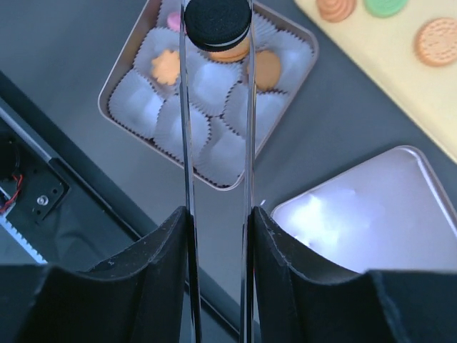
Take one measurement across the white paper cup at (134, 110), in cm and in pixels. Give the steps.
Real size ≈ 6.2 cm
Edge pixels: (124, 127), (151, 86)
Size in the image = √((151 − 124)² + (127 − 86)²) = 49 px
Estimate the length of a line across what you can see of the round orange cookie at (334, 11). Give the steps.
Real size ≈ 3.5 cm
Edge pixels: (319, 11), (352, 11)
Size in the image = 352 − 319 = 33 px
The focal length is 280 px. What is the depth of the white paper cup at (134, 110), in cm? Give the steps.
Depth = focal length × real size / size in the image = 280 × 6.2 / 49 = 35.4 cm
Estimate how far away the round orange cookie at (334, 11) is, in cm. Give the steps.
Depth = focal length × real size / size in the image = 280 × 3.5 / 33 = 29.7 cm
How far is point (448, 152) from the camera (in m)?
0.301
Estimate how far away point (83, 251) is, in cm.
38.5
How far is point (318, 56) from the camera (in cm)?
32.2
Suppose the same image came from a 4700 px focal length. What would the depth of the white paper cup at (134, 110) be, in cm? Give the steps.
Depth = focal length × real size / size in the image = 4700 × 6.2 / 49 = 594.7 cm
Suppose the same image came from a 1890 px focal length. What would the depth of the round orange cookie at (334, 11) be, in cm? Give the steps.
Depth = focal length × real size / size in the image = 1890 × 3.5 / 33 = 200.5 cm
